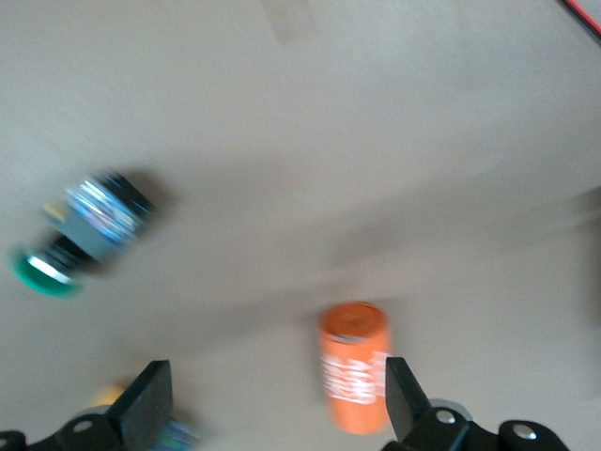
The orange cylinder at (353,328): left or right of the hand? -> right
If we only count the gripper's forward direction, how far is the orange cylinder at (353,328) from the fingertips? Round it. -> approximately 0.07 m
